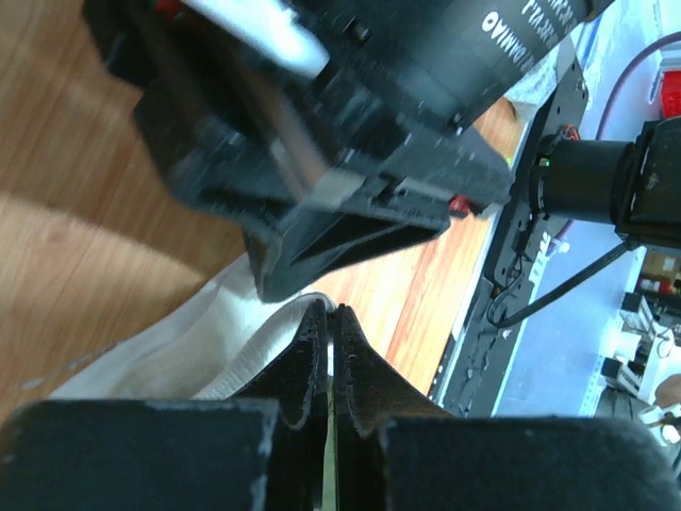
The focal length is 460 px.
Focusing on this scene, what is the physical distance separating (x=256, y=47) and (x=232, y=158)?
16mm

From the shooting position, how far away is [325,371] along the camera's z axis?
0.307ft

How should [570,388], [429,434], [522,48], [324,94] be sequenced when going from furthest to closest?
1. [570,388]
2. [522,48]
3. [324,94]
4. [429,434]

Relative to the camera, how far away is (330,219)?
0.460 feet

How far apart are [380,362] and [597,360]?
2.317 ft

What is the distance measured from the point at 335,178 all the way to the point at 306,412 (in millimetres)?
35

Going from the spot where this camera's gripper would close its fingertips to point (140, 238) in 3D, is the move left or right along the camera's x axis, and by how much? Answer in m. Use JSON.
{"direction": "left", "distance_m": 0.065}

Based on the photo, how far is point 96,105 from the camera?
13.9 cm

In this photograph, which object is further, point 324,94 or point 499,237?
point 499,237

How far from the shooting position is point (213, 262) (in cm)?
17.9

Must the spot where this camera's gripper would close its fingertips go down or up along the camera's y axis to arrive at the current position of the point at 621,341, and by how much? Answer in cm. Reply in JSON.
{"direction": "down", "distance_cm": 12.4}

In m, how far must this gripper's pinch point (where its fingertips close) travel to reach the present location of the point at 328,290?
0.081

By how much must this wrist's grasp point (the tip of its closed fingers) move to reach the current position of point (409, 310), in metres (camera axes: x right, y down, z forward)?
(0.045, 0.015, 0.138)

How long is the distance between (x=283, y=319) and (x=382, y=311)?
118mm

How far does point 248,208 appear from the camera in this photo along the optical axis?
8.9 cm

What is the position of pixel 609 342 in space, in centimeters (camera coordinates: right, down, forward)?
(42.0, 13.6, 71.7)

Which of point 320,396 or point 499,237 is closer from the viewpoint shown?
point 320,396

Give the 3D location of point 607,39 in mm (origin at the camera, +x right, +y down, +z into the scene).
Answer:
(258, -208, 445)

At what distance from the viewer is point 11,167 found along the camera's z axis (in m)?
0.126

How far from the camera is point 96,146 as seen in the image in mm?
141

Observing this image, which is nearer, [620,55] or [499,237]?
[499,237]

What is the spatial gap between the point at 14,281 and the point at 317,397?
10.6 centimetres

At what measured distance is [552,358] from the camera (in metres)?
0.521

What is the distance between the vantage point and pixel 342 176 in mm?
65

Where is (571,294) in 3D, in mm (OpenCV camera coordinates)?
(263, 44, 522)

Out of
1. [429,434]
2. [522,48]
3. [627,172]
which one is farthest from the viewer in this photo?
[627,172]

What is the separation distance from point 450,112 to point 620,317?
80.3 centimetres
